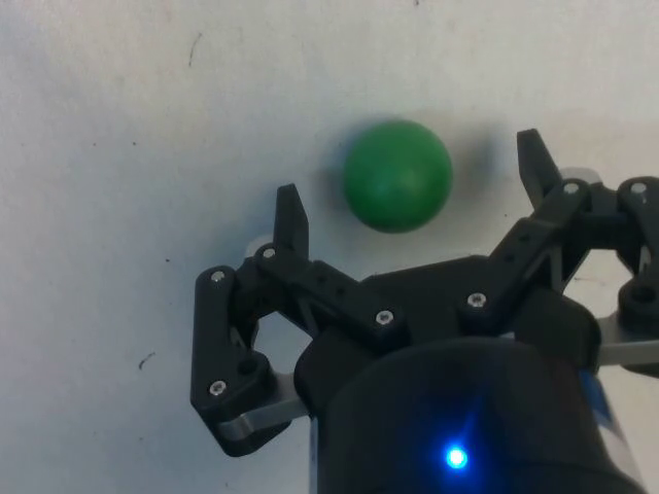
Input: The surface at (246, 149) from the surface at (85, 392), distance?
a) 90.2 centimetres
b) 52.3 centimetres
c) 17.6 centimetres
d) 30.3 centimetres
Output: c)
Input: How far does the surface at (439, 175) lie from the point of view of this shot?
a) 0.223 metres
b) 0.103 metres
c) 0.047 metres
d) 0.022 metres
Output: a)
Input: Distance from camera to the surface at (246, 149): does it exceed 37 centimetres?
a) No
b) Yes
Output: a)
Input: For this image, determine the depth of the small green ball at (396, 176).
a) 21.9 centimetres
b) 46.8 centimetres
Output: a)
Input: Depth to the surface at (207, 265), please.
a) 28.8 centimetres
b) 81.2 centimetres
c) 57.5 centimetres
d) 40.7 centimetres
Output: a)
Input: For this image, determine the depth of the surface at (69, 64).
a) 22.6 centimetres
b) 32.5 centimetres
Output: a)
